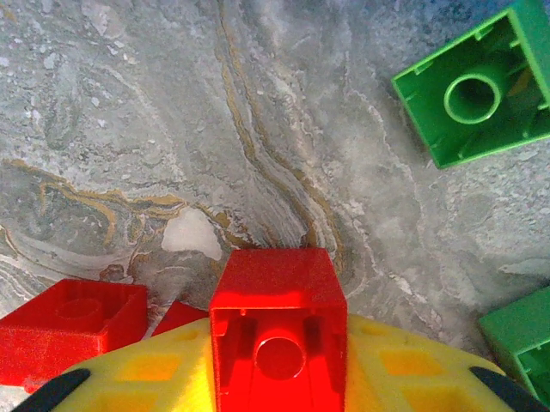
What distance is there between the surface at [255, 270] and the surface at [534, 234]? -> roughly 0.097m
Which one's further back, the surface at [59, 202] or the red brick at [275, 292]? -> The surface at [59, 202], it's more distant.
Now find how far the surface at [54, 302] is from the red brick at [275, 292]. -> I get 0.076m.
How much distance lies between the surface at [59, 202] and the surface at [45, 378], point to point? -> It comes to 0.056m.
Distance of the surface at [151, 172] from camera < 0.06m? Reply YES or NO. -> NO
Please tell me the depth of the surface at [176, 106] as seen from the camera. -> 0.109m or so.
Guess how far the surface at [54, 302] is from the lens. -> Roughly 0.108m.
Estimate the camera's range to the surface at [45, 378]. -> It's 0.095m away.
